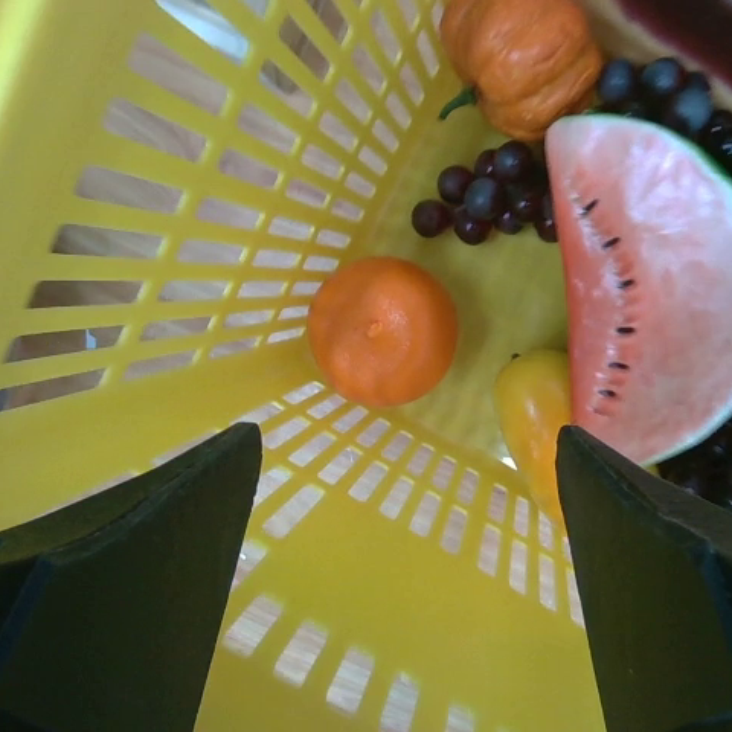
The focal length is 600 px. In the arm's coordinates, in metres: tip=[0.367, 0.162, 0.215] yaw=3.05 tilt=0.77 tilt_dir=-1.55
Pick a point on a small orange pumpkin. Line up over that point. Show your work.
Small orange pumpkin: pixel (525, 57)
Spot straight below the gripper: (451, 369)
Error right in the image ≈ 0.033 m
Error up in the image ≈ 0.138 m
Image right, in the arm's axes = (cos(yaw), sin(yaw)) = (cos(3.05), sin(3.05)) = (-0.996, 0.091)
Image up, in the arm's axes = (-sin(yaw), cos(yaw)) = (-0.091, -0.996)
Move = error right × image right + error up × image up = 0.033 × (-0.996, 0.091) + 0.138 × (-0.091, -0.996) = (-0.045, -0.134) m
Target = tip + move = (0.367, 0.162) + (-0.045, -0.134) = (0.322, 0.028) m
Distance to move = √((-0.045)² + (-0.134)²) = 0.141 m
Lined up to begin with (within 0.02 m)? 0.141 ≥ 0.02, so no
